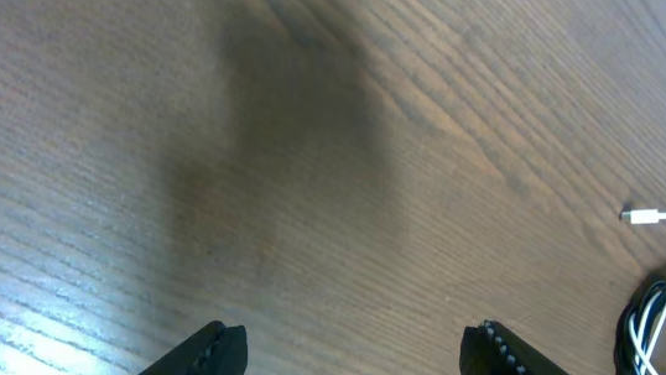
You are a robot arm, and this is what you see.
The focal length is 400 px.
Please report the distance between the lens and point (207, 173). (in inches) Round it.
It's 7 in away.
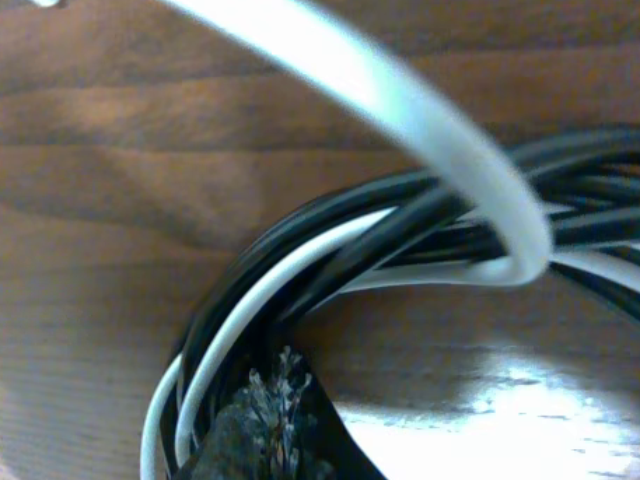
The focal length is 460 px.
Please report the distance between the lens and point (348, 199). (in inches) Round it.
It's 3 in away.
